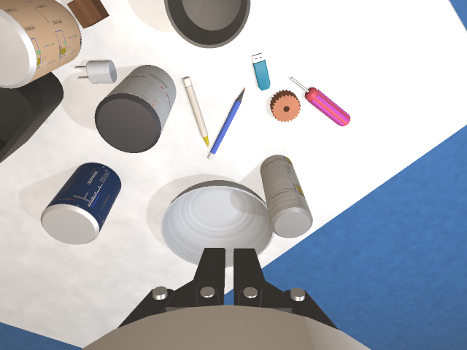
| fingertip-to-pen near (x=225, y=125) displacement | 0.7 centimeters left / 2.8 centimeters up / 30.7 centimeters forward. |
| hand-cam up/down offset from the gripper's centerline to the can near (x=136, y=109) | 5.6 centimeters up. |
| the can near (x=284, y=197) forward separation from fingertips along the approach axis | 22.9 centimeters. |
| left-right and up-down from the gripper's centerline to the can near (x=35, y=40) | 17.9 centimeters left / 11.8 centimeters up. |
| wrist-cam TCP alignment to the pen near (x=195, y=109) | 4.9 centimeters left / 5.2 centimeters up. |
